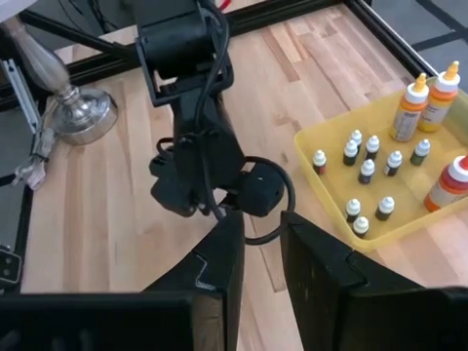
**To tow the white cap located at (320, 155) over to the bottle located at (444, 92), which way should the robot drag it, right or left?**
Right.

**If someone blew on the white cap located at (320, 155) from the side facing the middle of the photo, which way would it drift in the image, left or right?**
Right.

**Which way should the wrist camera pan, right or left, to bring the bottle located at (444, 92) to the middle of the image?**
Right.

